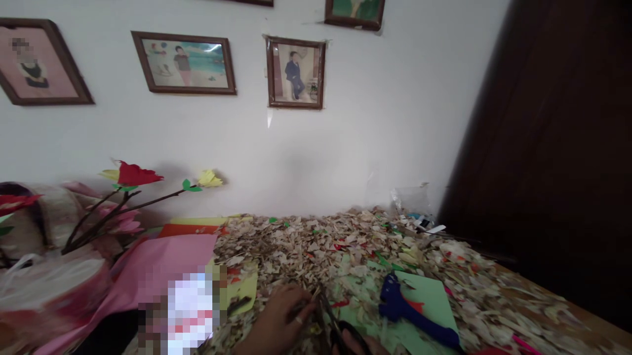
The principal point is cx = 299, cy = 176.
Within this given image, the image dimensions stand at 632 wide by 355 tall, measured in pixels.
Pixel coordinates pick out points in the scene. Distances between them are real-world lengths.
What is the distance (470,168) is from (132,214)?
1.072m

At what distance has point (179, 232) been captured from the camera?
486 mm

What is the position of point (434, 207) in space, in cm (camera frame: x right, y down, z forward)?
(56.9, 17.1, 66.0)

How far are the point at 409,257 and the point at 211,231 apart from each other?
1.878ft

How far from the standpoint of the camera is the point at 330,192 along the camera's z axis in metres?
0.594

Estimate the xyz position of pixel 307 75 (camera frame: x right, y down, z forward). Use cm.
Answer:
(2.0, -36.1, 41.9)

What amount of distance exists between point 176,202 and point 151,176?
244mm

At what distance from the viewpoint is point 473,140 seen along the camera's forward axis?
1.759 ft

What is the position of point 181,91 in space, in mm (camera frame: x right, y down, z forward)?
(-294, -283, 389)

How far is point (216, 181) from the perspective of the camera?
441 mm

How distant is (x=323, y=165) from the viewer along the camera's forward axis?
22.51 inches

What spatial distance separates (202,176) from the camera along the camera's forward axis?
17.71 inches

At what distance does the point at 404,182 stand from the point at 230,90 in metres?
0.701

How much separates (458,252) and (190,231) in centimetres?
79.0

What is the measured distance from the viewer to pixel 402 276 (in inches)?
14.61

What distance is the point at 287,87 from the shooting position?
1.382 ft

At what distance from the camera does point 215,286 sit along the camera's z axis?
0.429 m

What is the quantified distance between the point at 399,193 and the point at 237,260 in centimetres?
62.1
